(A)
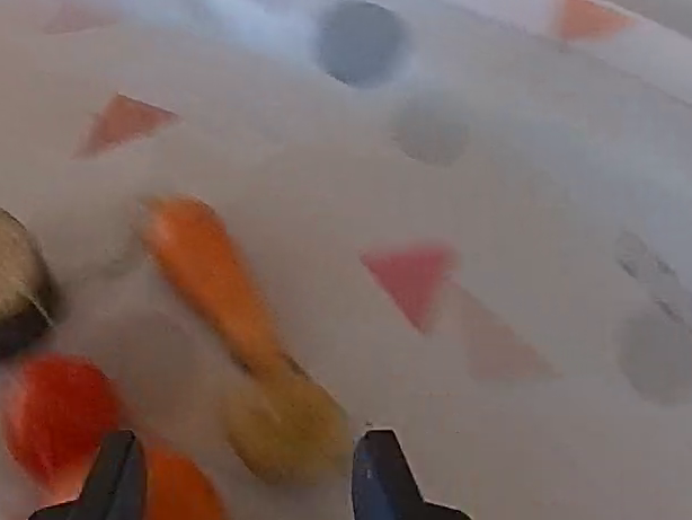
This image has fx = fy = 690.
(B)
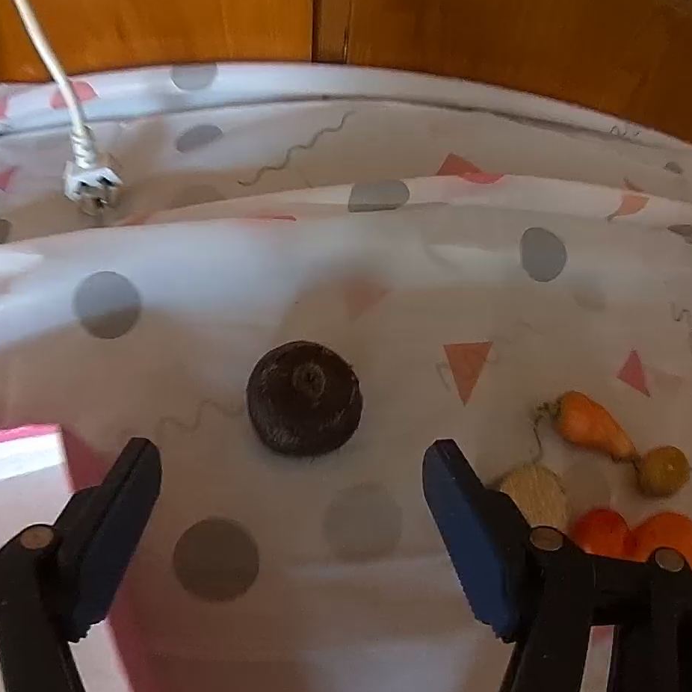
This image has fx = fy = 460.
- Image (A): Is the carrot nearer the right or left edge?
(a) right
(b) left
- (b) left
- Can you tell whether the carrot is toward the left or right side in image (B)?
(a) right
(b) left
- (a) right
